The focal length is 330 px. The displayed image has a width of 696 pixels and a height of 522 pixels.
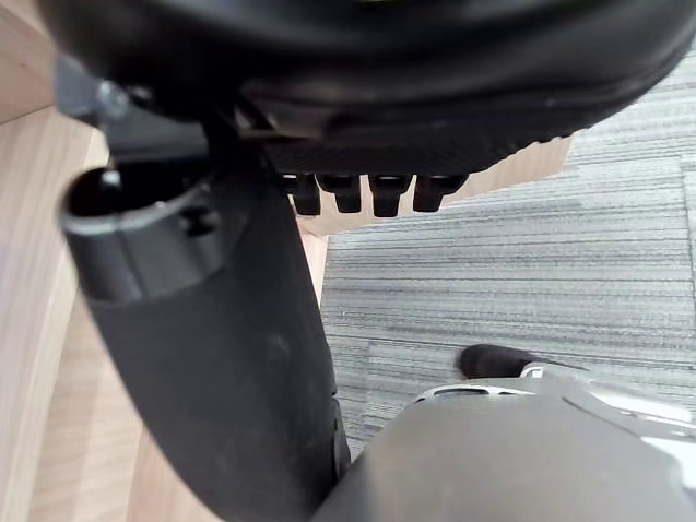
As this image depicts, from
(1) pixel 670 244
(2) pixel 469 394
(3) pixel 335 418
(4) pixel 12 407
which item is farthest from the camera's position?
(1) pixel 670 244

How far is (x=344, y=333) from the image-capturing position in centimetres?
66.1

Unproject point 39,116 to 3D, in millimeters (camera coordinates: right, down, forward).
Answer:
(-323, -152, 351)

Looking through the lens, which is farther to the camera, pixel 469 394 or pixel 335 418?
pixel 469 394

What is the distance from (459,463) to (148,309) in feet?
0.241

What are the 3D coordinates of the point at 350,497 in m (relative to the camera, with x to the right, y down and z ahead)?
(0.001, 0.053, 0.074)

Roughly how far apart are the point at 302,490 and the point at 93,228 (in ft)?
0.213

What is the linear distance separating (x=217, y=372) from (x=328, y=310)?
63.8 centimetres

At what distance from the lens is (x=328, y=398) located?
0.073m

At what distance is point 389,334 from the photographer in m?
0.624

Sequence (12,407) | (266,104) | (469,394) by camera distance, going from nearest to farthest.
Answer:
(266,104)
(469,394)
(12,407)

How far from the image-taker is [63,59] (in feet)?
0.148

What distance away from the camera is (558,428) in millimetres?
64

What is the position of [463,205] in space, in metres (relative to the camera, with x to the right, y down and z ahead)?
(0.220, -0.106, 0.625)

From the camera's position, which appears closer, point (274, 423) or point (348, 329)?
point (274, 423)

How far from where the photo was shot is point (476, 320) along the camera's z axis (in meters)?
0.570

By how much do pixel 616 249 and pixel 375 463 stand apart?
603 mm

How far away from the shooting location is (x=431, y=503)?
0.220 feet

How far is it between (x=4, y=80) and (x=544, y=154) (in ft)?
2.015

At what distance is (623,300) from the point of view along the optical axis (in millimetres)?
495

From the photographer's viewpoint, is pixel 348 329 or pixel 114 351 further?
pixel 348 329

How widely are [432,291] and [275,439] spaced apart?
1.888 feet

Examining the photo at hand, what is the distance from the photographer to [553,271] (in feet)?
1.776
